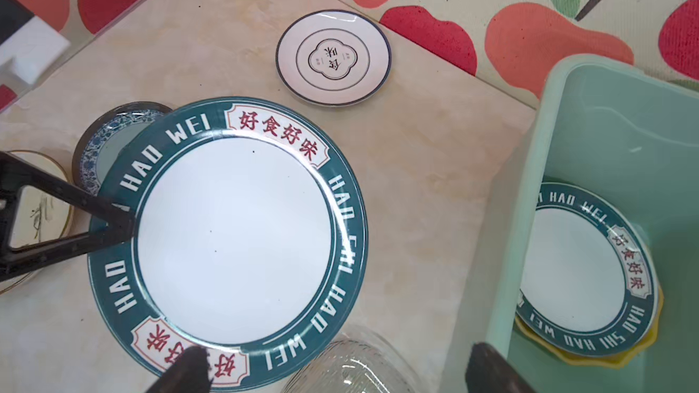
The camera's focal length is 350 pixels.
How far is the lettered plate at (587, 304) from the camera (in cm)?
39.9
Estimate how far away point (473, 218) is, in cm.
46.4
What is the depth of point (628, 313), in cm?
39.0
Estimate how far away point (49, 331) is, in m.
0.401
